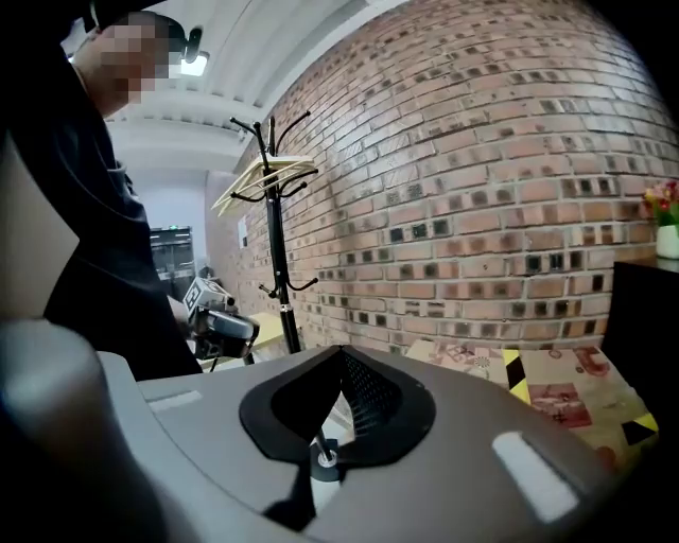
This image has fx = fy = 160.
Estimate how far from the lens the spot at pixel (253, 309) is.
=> about 1598 mm
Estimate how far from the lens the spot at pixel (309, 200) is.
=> about 757 mm
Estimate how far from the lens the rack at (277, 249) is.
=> about 509 mm
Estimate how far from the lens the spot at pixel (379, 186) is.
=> about 510 mm
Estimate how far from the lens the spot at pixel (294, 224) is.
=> about 863 mm
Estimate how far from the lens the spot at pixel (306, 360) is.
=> about 82 mm
